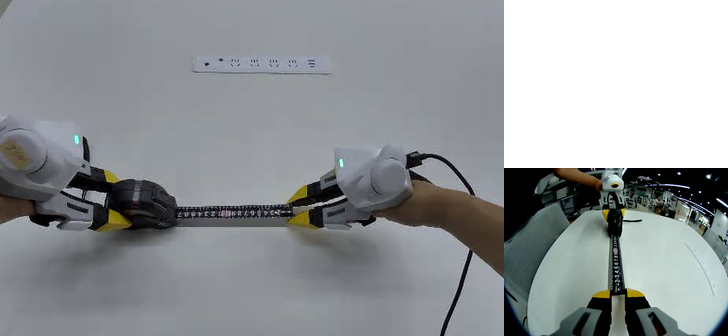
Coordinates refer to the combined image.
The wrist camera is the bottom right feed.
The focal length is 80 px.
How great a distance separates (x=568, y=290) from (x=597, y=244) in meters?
0.151

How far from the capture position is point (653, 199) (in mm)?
3662

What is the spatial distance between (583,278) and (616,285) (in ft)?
0.225

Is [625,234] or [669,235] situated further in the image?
[669,235]

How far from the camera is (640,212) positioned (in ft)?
1.861

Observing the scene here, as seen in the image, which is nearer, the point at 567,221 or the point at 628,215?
the point at 567,221

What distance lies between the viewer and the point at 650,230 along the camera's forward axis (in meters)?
0.311

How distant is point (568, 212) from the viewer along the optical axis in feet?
3.109

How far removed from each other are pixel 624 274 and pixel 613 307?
2.84 inches

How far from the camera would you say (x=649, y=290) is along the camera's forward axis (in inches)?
5.04

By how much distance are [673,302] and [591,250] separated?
23.8 cm

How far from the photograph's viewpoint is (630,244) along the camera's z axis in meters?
0.233

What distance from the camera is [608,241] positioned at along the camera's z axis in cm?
23.6

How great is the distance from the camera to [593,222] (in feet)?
1.180

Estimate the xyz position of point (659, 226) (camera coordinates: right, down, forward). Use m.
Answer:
(0.237, -0.139, 0.362)

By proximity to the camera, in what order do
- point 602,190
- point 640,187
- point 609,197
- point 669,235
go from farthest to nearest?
point 640,187 > point 669,235 > point 609,197 > point 602,190

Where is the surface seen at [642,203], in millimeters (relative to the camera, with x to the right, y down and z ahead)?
(1888, -3499, 4626)

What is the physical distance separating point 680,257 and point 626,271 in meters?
0.200

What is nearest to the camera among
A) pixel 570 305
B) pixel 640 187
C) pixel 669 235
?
pixel 570 305

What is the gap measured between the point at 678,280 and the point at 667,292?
0.054 meters

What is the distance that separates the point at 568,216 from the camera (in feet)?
4.418

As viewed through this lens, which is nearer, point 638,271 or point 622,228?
point 638,271

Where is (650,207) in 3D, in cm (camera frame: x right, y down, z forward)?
(218.7, -283.2, 404.3)
